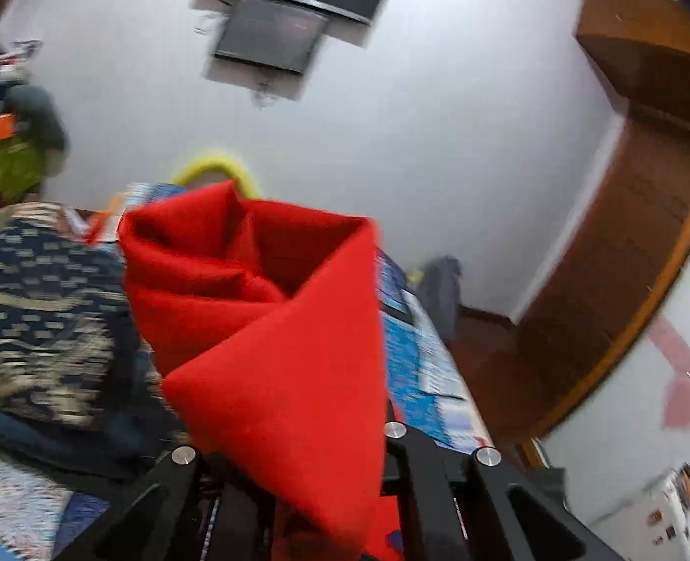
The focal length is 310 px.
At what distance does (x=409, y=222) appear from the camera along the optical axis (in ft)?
4.946

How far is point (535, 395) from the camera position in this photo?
1520 millimetres

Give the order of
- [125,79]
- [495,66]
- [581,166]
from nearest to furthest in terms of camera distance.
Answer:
[125,79]
[495,66]
[581,166]

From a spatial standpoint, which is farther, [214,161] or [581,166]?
[581,166]

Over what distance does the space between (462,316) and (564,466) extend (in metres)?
1.214

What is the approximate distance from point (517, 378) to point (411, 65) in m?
1.821

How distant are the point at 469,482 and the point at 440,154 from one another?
1.490 m

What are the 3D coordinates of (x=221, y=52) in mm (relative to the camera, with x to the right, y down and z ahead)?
(-460, -877, 850)

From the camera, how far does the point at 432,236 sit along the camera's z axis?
5.175 ft

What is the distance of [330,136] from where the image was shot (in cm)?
120.7

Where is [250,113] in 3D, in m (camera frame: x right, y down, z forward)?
(-0.385, -0.695, 1.085)

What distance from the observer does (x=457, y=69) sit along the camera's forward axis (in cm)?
109.3

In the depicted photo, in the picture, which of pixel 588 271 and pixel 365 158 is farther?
pixel 588 271

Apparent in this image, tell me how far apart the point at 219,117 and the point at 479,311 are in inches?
76.55

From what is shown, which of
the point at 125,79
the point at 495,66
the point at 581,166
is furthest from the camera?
the point at 581,166

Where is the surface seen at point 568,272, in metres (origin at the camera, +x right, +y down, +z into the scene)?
(1.502, -0.068, 1.639)

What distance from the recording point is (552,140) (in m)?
1.343

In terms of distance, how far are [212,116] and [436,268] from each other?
4.245ft

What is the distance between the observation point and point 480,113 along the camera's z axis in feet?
4.035

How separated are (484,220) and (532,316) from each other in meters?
0.849

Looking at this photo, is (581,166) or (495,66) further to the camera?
(581,166)

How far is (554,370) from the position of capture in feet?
5.132

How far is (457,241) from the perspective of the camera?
1622 mm
